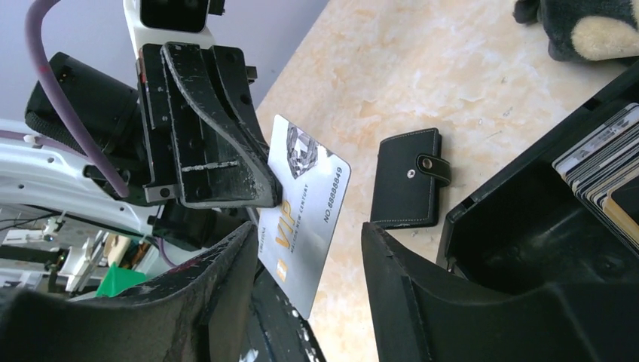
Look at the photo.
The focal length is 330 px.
Suppose the camera sits at the origin with axes x right, y up, z backward. Where, in centimetres, is the pale credit card?
(-1.1, -2.1, -15.0)
